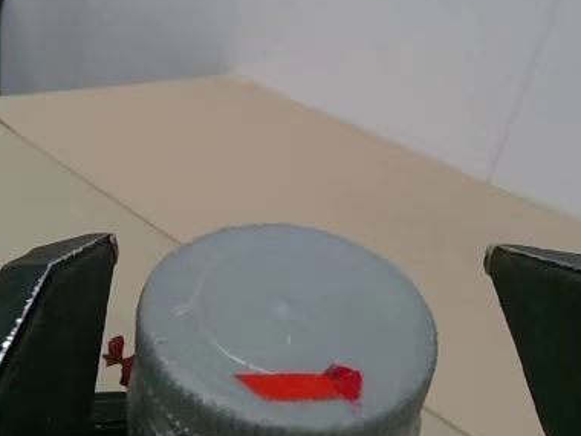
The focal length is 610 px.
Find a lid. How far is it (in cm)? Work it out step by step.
Location: (285, 328)
Endpoints: (137, 333), (434, 360)
Apparent size = √((434 − 137)² + (360 − 333)²) = 298 px
Real size ≈ 3.9 cm
Depth = focal length × real size / apparent size = 610 × 3.9 / 298 = 8.0 cm
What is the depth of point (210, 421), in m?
0.069
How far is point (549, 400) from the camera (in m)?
0.084
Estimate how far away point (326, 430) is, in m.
0.067
